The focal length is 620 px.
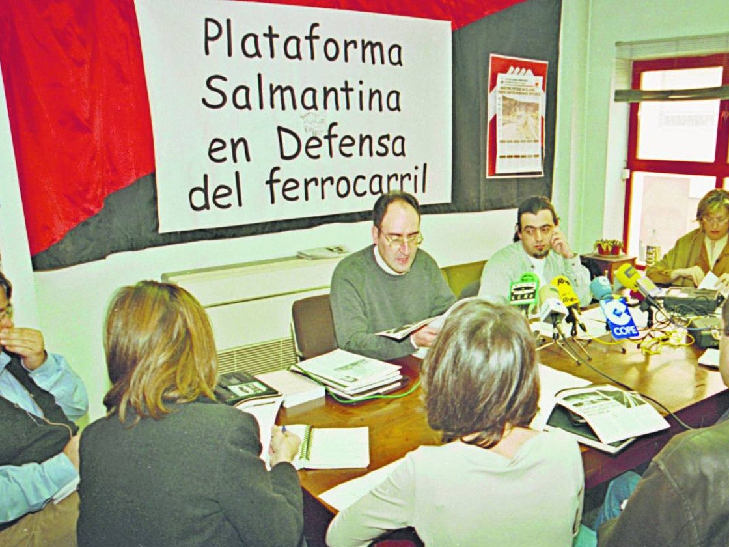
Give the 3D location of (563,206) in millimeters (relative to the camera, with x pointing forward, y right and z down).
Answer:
(4863, 1546, -524)

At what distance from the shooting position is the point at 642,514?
1.22 meters

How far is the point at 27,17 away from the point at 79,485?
2.04 meters

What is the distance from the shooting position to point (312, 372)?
83.9 inches

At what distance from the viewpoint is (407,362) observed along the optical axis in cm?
233

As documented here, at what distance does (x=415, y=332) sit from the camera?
2.37 meters

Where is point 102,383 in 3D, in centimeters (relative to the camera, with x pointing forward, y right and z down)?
(300, -126, 53)

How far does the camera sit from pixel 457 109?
4.04 metres

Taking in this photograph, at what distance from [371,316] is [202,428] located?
1482 millimetres

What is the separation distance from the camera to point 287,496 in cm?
143

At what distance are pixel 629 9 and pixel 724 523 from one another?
416cm

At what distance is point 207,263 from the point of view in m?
3.21

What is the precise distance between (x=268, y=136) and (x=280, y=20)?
591 mm

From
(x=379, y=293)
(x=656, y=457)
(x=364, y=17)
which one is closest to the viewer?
(x=656, y=457)

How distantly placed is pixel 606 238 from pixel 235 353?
3.06 m

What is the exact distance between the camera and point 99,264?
2874 millimetres

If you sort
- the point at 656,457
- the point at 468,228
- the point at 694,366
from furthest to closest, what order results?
the point at 468,228 > the point at 694,366 > the point at 656,457

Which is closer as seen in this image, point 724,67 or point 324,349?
point 324,349

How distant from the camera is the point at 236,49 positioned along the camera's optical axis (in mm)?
3079

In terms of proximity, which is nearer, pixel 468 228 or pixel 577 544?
pixel 577 544

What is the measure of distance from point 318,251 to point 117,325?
2.17 m

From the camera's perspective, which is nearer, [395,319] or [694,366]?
[694,366]

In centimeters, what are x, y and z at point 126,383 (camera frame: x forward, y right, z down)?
(132, -51, 23)
